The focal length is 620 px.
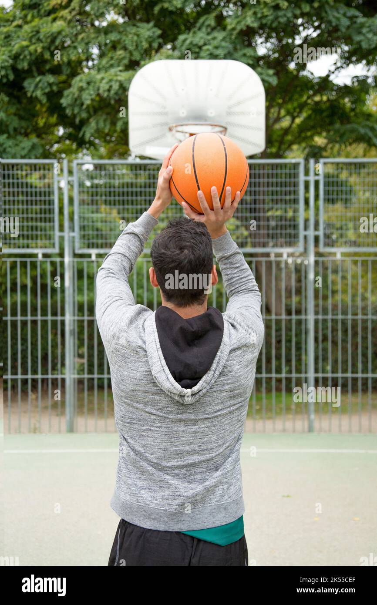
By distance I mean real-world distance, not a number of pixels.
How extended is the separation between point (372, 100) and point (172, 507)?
1399 centimetres

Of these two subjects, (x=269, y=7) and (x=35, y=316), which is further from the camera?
(x=35, y=316)

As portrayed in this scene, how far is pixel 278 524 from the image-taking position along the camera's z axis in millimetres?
4434

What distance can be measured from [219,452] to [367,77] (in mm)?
9615

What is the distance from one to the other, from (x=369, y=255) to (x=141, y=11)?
19.5 ft

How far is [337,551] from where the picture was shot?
155 inches

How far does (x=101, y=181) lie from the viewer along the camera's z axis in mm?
7961

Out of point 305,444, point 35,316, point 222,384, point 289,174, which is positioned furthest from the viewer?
point 35,316

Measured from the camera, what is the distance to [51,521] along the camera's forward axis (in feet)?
14.9

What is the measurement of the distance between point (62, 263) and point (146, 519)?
31.1 feet

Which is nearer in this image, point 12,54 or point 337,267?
point 12,54

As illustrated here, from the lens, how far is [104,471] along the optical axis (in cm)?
592

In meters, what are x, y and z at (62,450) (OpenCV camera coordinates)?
(-1.38, 1.62, 6.81)

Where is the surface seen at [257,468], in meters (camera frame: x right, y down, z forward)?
(0.67, 1.61, 6.01)

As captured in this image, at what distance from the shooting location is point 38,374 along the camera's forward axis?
300 inches

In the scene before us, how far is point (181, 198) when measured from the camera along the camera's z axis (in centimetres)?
208

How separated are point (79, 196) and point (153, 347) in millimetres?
6968

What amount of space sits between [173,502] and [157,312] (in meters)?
0.51

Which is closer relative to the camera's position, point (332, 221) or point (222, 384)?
point (222, 384)

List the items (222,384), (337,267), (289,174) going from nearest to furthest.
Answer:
1. (222,384)
2. (289,174)
3. (337,267)

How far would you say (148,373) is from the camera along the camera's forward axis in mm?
1586

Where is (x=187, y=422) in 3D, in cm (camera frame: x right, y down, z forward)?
(0, 32, 163)

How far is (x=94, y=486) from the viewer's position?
17.7ft
